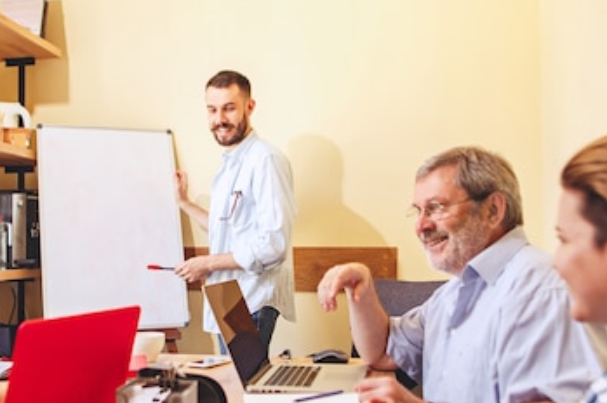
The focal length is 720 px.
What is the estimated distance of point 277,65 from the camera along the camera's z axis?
3.50 metres

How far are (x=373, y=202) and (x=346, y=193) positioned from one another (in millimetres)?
127

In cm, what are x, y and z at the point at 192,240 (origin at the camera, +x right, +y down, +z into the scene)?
(-55, 19, 352)

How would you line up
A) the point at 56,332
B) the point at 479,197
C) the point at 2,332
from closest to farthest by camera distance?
the point at 56,332 → the point at 479,197 → the point at 2,332

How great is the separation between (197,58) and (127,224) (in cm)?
91

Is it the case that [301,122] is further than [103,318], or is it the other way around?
[301,122]

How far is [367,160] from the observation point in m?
3.43

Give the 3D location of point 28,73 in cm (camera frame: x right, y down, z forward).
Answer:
(-143, -67, 364)

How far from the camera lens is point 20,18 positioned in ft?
11.3

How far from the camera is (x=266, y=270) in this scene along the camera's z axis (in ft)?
9.53

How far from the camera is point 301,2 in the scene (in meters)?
3.51

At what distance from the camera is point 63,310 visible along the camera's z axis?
310cm

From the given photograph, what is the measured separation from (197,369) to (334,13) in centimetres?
212

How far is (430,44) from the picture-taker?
11.3 ft

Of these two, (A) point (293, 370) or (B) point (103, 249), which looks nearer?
(A) point (293, 370)

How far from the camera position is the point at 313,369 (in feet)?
6.28

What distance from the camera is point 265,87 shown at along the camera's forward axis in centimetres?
350

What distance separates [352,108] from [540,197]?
3.02 feet

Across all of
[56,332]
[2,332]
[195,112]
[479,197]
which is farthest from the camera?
[195,112]

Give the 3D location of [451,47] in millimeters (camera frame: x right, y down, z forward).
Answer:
(661, -697, 3431)

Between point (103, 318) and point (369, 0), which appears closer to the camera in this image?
point (103, 318)

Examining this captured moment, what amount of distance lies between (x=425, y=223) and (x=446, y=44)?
74.6 inches

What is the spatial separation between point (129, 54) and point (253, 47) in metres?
0.63
